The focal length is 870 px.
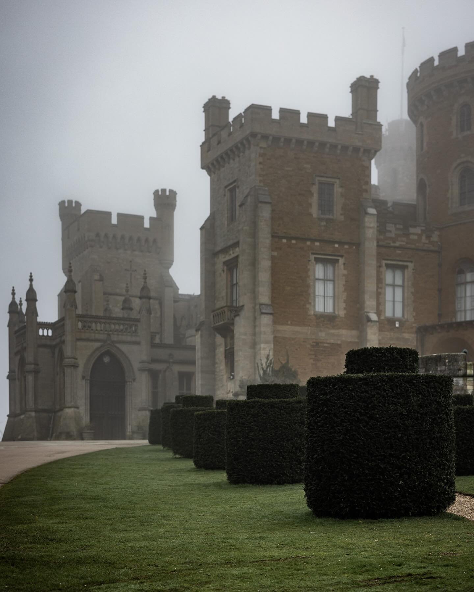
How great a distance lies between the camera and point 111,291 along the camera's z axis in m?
66.8

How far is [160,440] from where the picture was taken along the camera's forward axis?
3341 centimetres

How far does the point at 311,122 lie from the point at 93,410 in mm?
19692

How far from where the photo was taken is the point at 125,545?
8.59m

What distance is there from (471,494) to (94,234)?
187 ft

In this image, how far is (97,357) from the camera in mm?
48156

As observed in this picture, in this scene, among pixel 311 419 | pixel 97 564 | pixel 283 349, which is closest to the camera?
pixel 97 564

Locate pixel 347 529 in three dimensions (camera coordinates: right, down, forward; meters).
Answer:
(1.21, 2.56, 9.52)

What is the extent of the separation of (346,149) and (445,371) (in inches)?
944

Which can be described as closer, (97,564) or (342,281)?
(97,564)

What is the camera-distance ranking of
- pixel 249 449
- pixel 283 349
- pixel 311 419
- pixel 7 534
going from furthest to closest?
1. pixel 283 349
2. pixel 249 449
3. pixel 311 419
4. pixel 7 534

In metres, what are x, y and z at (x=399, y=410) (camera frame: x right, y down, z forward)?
(1.94, 1.37, 10.38)

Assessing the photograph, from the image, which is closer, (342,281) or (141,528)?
(141,528)

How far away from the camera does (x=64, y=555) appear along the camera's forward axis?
8055 millimetres

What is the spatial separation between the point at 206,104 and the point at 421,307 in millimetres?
16167

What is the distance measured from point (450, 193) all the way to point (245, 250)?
38.9 ft

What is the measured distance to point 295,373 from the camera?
39281mm

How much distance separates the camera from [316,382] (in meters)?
10.8

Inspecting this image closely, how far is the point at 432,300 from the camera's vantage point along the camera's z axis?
4444cm

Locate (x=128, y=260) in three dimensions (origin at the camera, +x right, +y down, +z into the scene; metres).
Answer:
(-8.48, -2.73, 67.62)

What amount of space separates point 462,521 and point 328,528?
157cm

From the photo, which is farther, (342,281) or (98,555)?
(342,281)

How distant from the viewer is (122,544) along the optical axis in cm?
863
